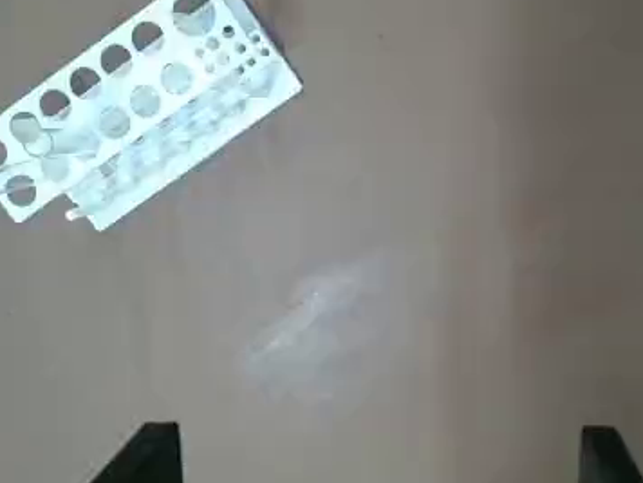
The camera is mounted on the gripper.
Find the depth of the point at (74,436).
Around 69.3 cm.
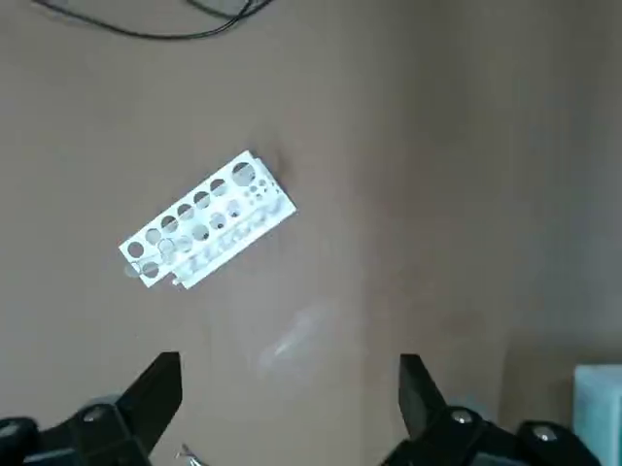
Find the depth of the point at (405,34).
Around 54.9 cm.
